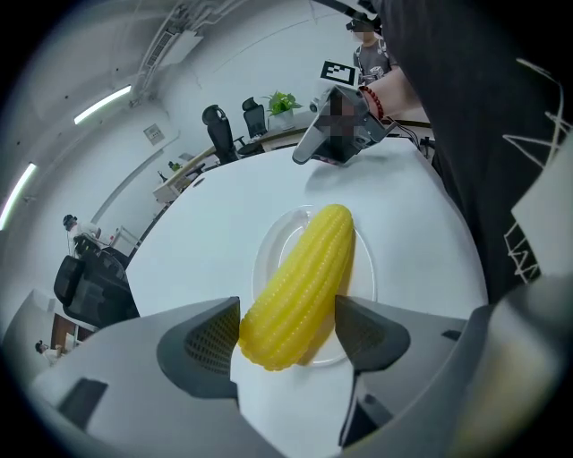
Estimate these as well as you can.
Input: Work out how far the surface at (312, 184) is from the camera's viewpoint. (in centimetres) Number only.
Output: 24.6
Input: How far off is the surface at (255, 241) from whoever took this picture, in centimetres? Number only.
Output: 20.4
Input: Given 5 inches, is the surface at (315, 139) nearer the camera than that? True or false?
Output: False.
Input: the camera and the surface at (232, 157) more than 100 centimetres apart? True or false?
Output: True.
